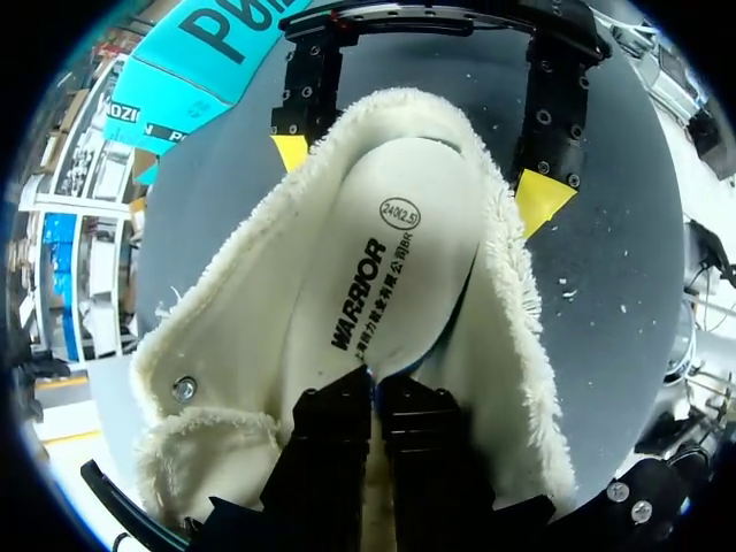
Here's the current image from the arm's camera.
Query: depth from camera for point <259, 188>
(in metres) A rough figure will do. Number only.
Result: 0.16
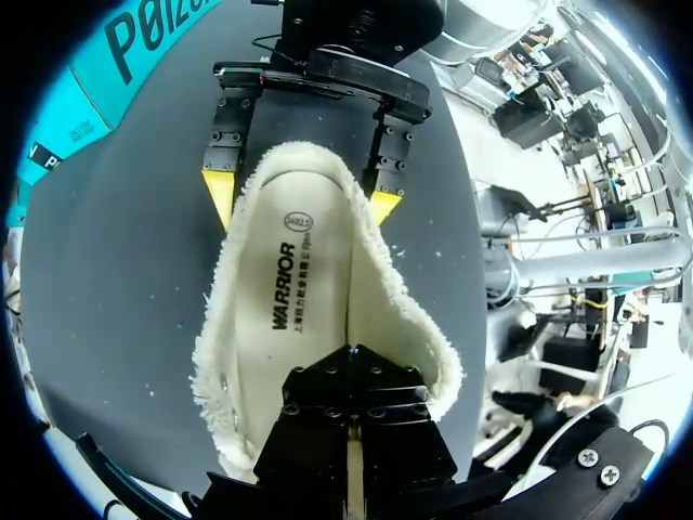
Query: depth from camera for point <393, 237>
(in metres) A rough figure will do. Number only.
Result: 0.18
